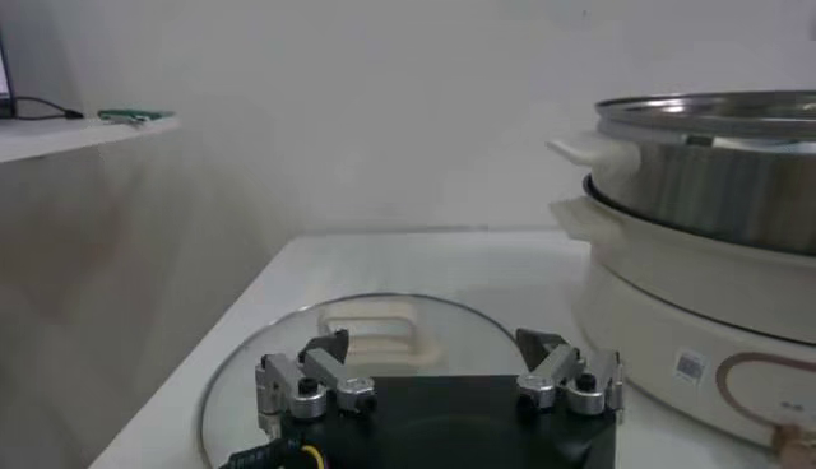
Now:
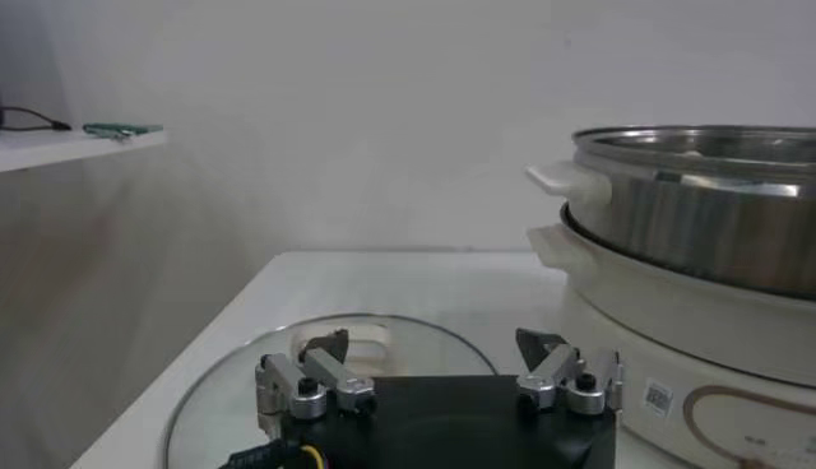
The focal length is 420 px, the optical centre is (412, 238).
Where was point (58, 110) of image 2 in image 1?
[69, 100]
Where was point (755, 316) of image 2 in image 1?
[793, 280]
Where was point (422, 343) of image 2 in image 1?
[444, 320]
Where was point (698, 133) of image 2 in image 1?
[722, 99]
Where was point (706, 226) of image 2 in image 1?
[742, 189]
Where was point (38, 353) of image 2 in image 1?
[63, 342]
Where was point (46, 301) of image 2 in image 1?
[68, 291]
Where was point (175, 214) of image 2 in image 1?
[189, 202]
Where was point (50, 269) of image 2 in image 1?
[70, 260]
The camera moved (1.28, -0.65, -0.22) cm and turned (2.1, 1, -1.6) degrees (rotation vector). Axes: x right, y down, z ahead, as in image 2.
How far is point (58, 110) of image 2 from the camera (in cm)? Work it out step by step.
Same point in image 1: (69, 100)
Lens distortion: small
Without the rotation = (69, 100) rotated by (-2.1, -1, 1.6) degrees = (65, 105)
Disparity in x = 65 - 58 = 7 px, too small to triangulate
Estimated depth: about 66.1 cm
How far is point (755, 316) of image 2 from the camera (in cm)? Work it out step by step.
Same point in image 1: (793, 280)
Lens distortion: small
Without the rotation = (793, 280) rotated by (-2.1, -1, 1.6) degrees = (780, 305)
Disparity in x = 780 - 755 = 25 px
Pixels from centre = 780 - 412 = 368 px
Depth = (focal length * move right - pixels from centre * move ahead) / disparity = (420 * 1.28 - 368 * (-0.22)) / 25 = (537.6 - (-80.96)) / 25 = 618.56 / 25 = 24.7 cm
